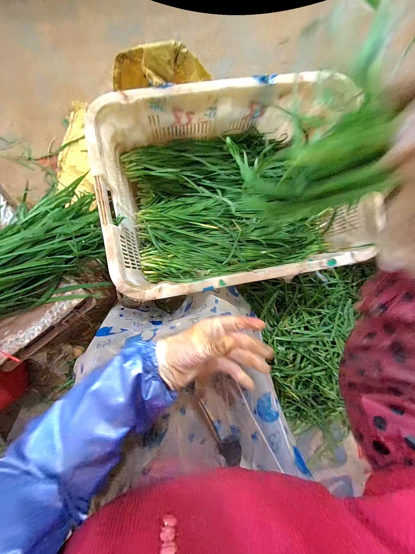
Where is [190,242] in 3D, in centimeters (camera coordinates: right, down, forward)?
(-5.2, -10.5, 60.3)

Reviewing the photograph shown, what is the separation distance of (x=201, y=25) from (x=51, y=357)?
54.10 inches

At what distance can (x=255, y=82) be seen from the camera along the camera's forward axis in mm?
461

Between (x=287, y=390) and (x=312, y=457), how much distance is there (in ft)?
1.06

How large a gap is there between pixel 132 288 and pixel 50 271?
21.0cm

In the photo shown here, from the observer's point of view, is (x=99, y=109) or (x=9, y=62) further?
(x=9, y=62)

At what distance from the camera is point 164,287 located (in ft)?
1.46

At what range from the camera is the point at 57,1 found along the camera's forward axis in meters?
0.66

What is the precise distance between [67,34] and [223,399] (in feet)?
4.12

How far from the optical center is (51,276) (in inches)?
18.48

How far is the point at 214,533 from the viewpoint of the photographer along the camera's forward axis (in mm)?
173

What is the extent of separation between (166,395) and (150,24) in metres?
1.24

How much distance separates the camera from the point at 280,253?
63.0 cm

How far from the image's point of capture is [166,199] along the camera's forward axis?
2.102 ft

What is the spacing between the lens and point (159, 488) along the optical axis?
0.23 metres

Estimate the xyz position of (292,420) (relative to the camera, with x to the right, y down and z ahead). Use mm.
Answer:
(328, 554, 758)

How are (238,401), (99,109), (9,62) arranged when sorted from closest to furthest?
(238,401) → (99,109) → (9,62)

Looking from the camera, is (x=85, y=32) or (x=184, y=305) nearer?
(x=184, y=305)

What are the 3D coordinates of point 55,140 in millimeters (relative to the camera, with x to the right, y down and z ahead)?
(-572, -512, 736)

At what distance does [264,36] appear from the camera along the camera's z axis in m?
0.77

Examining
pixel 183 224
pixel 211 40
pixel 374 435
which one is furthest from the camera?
pixel 211 40

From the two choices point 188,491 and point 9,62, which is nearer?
point 188,491

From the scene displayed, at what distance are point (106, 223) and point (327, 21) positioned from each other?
1.10 meters
